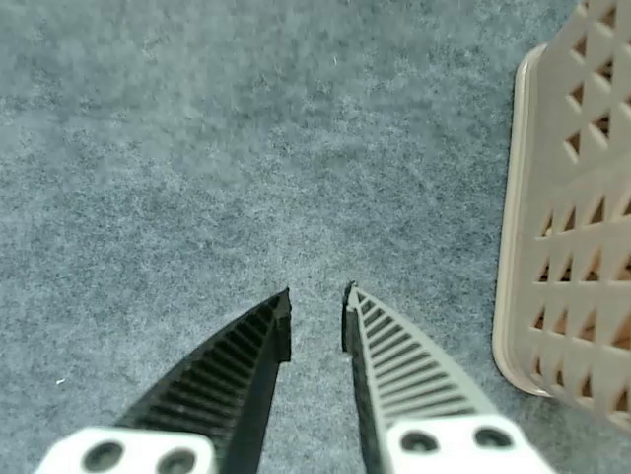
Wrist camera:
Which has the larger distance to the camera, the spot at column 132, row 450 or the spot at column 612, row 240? the spot at column 612, row 240
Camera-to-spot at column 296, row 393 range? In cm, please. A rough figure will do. around 18 cm
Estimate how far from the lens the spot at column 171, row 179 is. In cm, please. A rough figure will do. around 20 cm
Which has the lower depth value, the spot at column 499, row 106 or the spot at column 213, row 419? the spot at column 213, row 419
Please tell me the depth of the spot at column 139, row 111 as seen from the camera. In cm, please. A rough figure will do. around 20 cm
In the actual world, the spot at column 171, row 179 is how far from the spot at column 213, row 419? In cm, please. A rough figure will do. around 13 cm
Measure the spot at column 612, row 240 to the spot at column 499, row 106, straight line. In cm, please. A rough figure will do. around 10 cm
